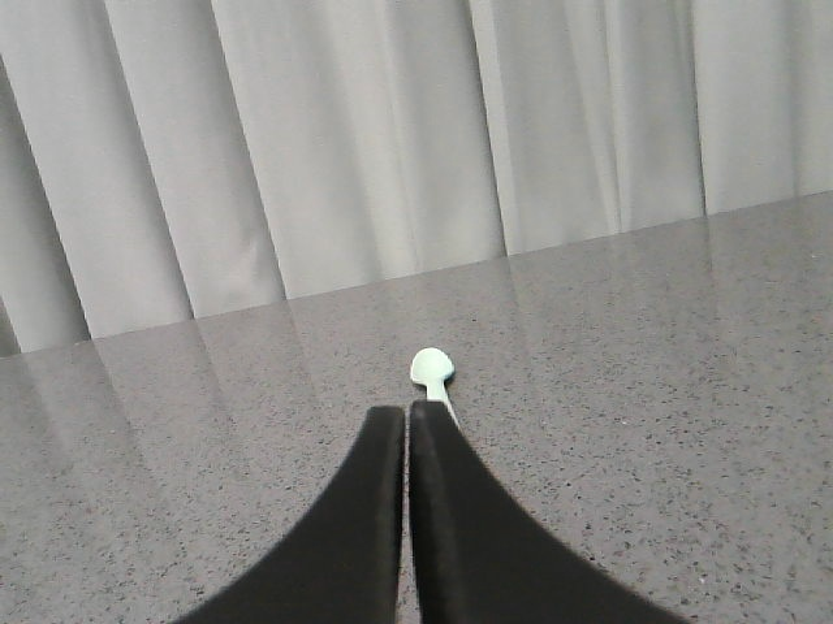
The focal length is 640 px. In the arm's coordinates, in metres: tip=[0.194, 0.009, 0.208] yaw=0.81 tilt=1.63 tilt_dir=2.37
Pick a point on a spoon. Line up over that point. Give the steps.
Spoon: pixel (432, 367)
Going straight down, the gripper lands: below the picture
Error right in the picture ~ 0.001 m
Error up in the picture ~ 0.331 m
Picture right, in the arm's axes = (cos(yaw), sin(yaw)) = (cos(0.81), sin(0.81)) = (0.689, 0.724)
Picture up, in the arm's axes = (-sin(yaw), cos(yaw)) = (-0.724, 0.689)
Move = error right * picture right + error up * picture up = 0.001 * (0.689, 0.724) + 0.331 * (-0.724, 0.689) = (-0.239, 0.229) m
Target = tip + move = (0.194, 0.009) + (-0.239, 0.229) = (-0.045, 0.238) m
Distance to move = sqrt((-0.239)**2 + 0.229**2) = 0.331 m
Already lined up (within 0.02 m)? 0.331 >= 0.02, so no
